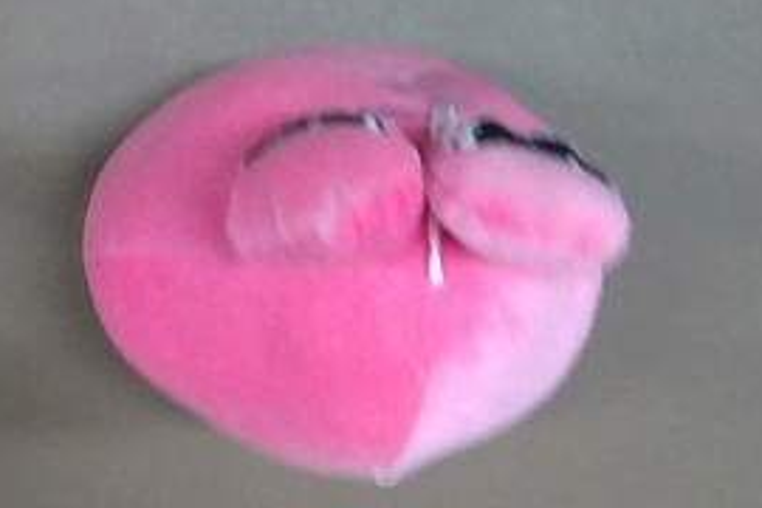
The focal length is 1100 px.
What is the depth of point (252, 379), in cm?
34.6
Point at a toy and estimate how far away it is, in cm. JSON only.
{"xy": [348, 252], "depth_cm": 27.7}
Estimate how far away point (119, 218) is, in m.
0.367
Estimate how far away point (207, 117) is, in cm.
36.0
